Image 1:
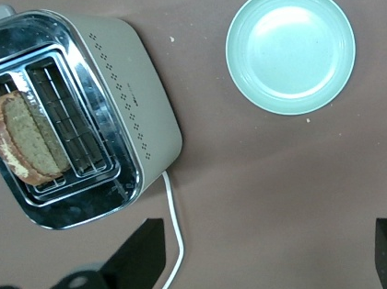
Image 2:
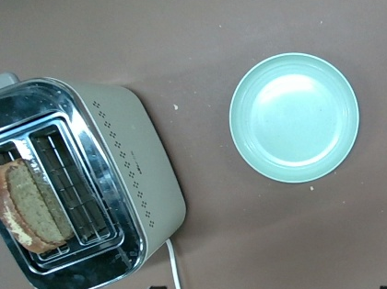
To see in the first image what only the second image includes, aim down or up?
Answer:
Up.
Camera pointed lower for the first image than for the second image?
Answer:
Yes.
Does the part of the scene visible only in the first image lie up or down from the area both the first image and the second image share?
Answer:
Down.
